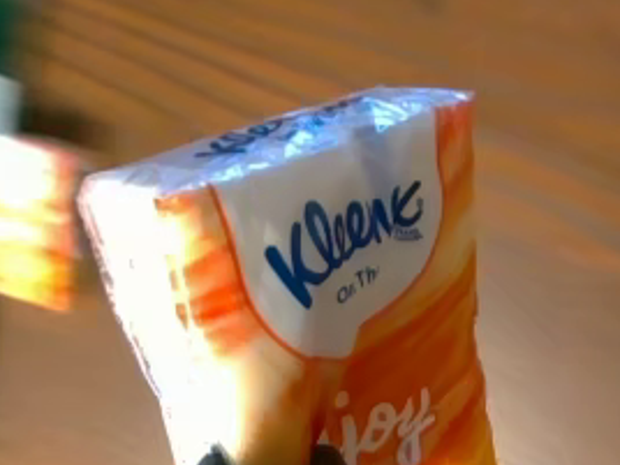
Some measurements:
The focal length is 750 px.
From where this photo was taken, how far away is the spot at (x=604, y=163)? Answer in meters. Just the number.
0.266
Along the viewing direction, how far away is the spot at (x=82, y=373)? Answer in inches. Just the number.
14.2
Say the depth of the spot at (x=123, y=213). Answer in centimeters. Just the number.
8.4
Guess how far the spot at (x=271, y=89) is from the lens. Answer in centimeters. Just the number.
31.0
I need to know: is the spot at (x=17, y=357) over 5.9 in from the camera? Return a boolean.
true
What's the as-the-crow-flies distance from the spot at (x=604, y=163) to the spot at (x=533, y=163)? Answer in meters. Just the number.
0.024
